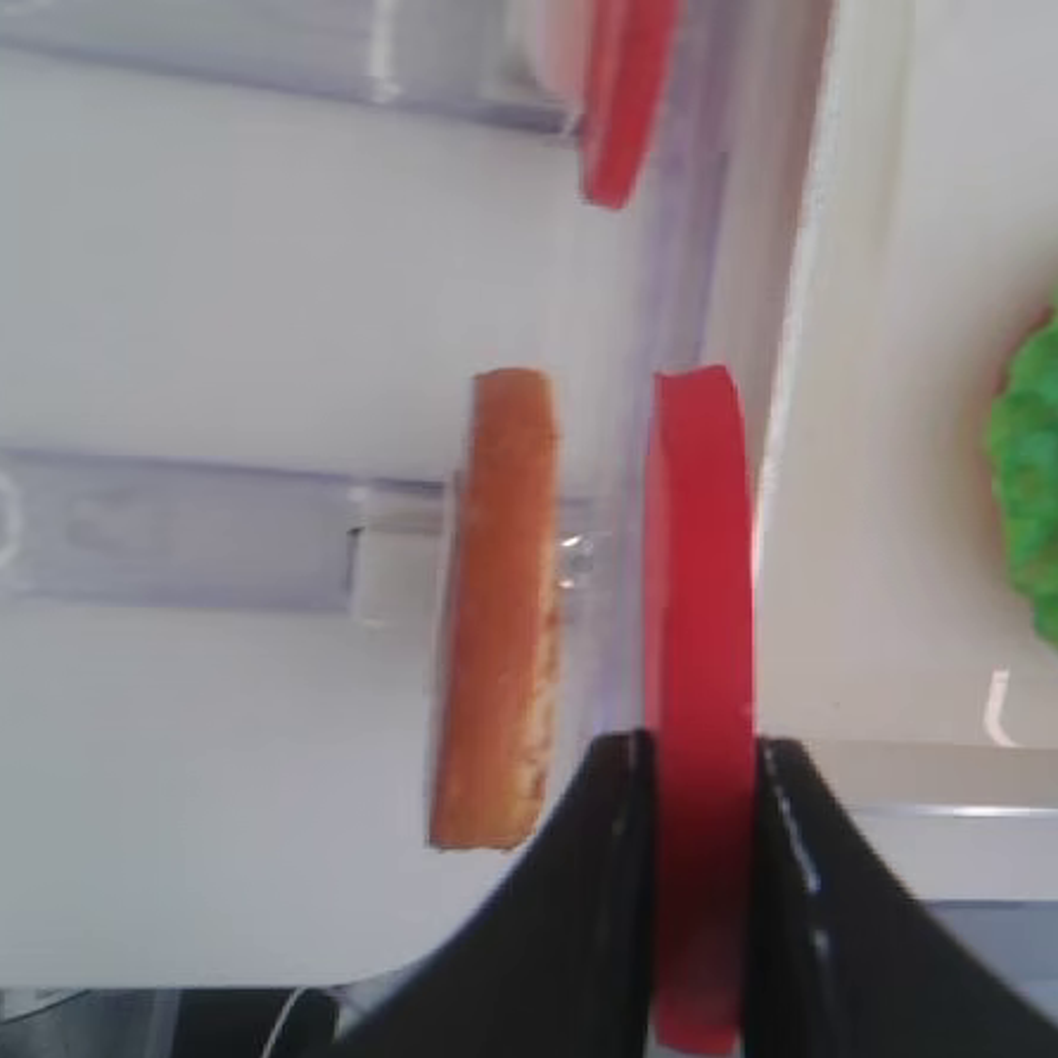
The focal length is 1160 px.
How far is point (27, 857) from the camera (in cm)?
27.3
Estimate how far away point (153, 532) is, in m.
0.267
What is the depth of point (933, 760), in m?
0.315
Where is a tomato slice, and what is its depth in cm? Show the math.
Location: (700, 715)
Endpoints: (696, 369), (705, 1054)
Size in pixels = sqrt((705 - 696)^2 + (1054 - 369)^2) = 685 px
Physical size ≈ 6.5 cm
Distance = focal length * physical size / size in pixels = 1160 * 6.5 / 685 = 11.0 cm
